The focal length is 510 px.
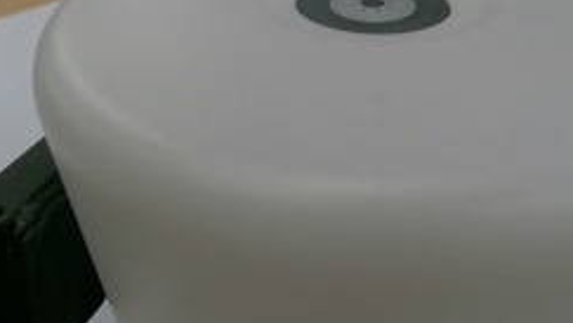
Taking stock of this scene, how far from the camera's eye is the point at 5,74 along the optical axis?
313 mm

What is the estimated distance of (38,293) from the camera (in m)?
0.07

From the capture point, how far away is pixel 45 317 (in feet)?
0.24

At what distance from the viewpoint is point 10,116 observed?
0.922ft

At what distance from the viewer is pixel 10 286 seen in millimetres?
69

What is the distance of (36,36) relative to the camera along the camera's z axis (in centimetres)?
35.1
